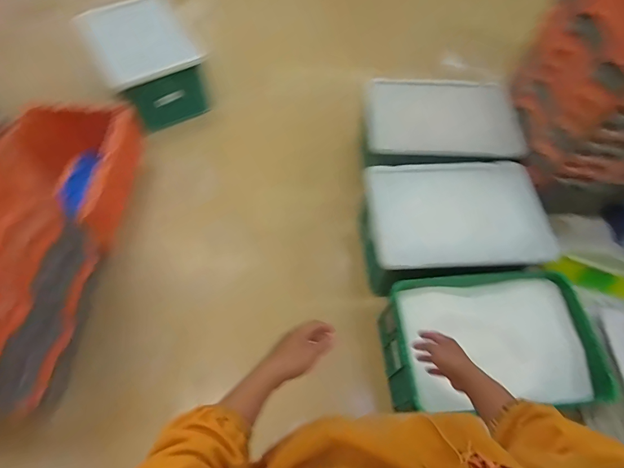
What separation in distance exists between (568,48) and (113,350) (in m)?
2.172

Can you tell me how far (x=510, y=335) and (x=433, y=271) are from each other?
1.080 ft

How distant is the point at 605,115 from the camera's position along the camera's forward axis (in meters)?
1.270

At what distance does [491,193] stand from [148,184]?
1.624 m

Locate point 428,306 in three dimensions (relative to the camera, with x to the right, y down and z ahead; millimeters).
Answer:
(412, 258, 1356)

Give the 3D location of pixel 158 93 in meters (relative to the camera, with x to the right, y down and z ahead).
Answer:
(-0.822, -0.750, 2.023)

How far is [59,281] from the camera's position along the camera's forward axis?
1158 mm

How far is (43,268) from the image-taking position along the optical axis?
1.102 metres

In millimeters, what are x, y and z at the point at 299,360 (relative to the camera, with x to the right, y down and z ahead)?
(-20, 190, 570)

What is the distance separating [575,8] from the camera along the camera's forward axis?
1.353m

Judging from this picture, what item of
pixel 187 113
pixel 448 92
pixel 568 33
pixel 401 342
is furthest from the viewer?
pixel 187 113

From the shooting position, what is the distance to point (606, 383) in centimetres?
123.6

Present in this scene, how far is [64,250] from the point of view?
1177mm

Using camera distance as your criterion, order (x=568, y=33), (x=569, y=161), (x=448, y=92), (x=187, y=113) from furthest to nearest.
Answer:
(x=187, y=113) → (x=448, y=92) → (x=569, y=161) → (x=568, y=33)

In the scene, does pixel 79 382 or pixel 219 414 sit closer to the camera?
pixel 219 414

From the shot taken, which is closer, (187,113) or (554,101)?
(554,101)

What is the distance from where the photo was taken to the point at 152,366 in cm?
172.3

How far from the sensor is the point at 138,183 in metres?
2.020

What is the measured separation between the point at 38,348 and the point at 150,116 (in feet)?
4.497

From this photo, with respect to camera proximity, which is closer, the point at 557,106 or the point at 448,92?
the point at 557,106

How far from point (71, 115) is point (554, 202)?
2235 millimetres

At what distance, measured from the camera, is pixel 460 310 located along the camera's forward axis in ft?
4.441

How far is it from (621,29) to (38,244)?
1879 mm
